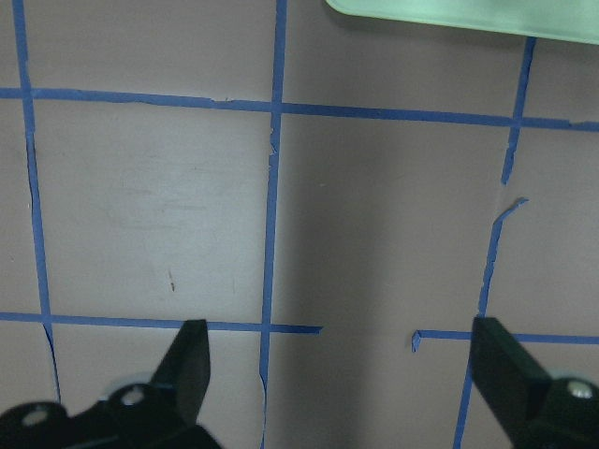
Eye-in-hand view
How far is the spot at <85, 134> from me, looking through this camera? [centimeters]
41.8 centimeters
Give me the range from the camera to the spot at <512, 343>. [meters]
0.122 meters
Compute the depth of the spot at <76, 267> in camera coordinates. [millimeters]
453 millimeters
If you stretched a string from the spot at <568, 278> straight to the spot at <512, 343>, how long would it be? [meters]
0.419 meters
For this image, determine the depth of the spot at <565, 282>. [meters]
0.475 meters
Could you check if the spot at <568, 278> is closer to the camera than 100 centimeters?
yes
